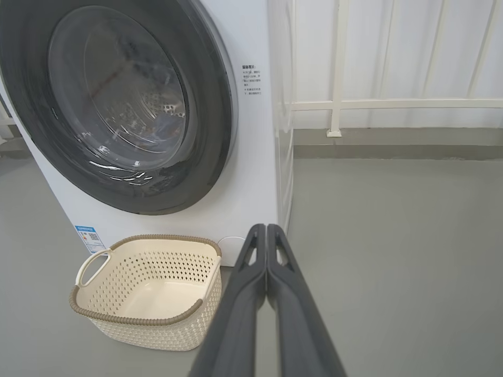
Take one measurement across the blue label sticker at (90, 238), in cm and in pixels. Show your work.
Real span ≈ 8.2 cm
Opposite edges: (83, 226), (98, 251)
Span in the image = √((98 − 83)² + (251 − 226)²) = 29 px
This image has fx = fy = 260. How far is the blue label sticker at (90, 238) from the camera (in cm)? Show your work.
Distance from the camera = focal length × real span ÷ span in the image = 260 × 8.2 ÷ 29 = 73.5 cm
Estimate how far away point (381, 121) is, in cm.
130.8
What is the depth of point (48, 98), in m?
0.506
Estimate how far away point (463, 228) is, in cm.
74.3
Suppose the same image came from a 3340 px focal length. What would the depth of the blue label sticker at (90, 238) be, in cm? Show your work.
Distance from the camera = focal length × real span ÷ span in the image = 3340 × 8.2 ÷ 29 = 944.4 cm
